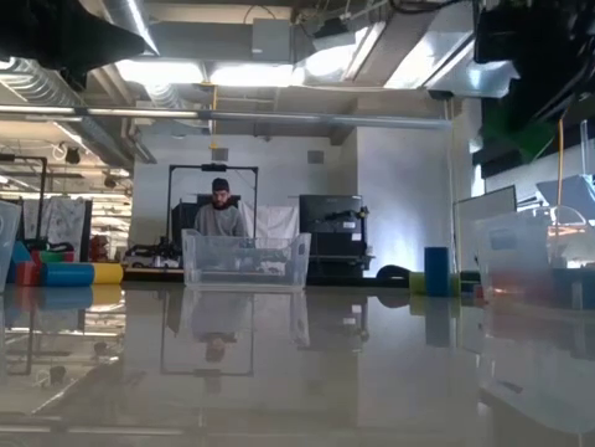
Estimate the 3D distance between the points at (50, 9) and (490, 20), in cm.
43.2
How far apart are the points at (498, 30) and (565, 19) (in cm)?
7.0
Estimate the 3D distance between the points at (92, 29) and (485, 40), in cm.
40.6
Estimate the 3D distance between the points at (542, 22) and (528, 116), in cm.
9.4
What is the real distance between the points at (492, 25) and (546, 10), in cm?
5.7
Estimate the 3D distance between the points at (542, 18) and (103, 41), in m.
0.429
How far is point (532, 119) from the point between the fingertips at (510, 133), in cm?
2.1
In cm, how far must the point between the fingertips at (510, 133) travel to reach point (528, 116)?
2.1
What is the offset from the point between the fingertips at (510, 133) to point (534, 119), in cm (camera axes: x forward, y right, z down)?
0.1, 2.5, -1.4
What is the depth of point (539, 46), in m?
0.374
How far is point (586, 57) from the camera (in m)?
0.356
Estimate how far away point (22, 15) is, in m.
0.315
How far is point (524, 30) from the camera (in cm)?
40.6
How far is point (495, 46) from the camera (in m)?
0.435
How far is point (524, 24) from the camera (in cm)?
40.4
